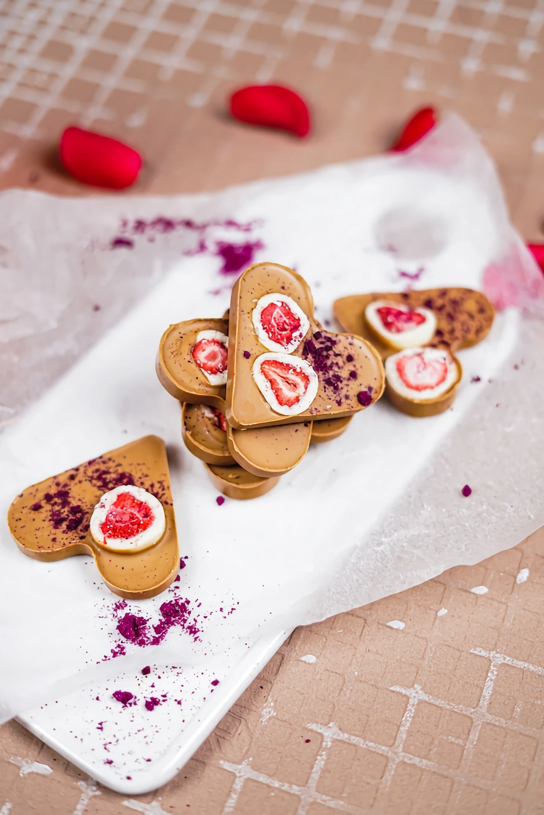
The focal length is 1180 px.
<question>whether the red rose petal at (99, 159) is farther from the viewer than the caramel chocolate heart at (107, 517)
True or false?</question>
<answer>true</answer>
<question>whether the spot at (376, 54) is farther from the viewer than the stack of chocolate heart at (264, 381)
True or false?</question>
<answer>true</answer>
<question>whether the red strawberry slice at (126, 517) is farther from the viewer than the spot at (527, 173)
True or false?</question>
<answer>false</answer>
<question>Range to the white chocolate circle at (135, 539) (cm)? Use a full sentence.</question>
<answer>The range from the camera to the white chocolate circle at (135, 539) is 43.7 centimetres.</answer>
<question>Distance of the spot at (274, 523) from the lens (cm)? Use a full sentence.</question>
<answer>The camera is separated from the spot at (274, 523) by 46.1 centimetres.</answer>
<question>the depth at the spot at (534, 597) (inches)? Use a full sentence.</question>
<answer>The distance from the camera to the spot at (534, 597) is 18.1 inches.</answer>
